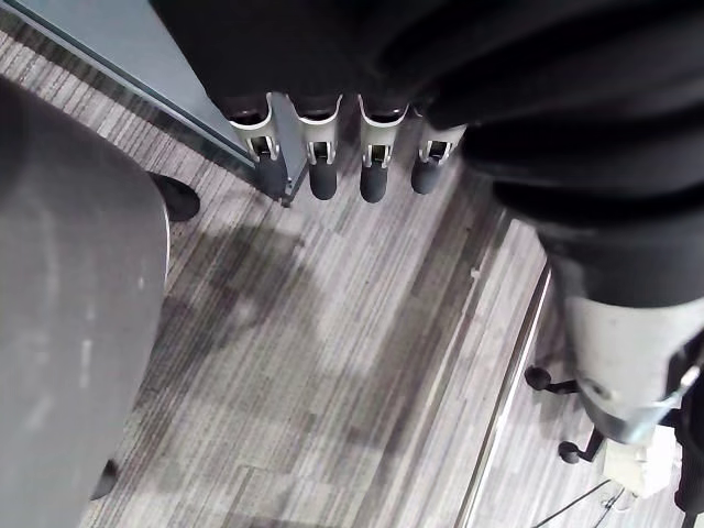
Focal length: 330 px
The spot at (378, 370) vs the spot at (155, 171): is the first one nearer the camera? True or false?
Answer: False
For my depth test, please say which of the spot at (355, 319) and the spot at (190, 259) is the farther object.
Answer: The spot at (355, 319)
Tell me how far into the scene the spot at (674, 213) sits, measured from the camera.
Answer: Approximately 61 mm
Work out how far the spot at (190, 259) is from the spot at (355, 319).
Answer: Approximately 324 mm
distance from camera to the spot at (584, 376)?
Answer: Approximately 110 mm
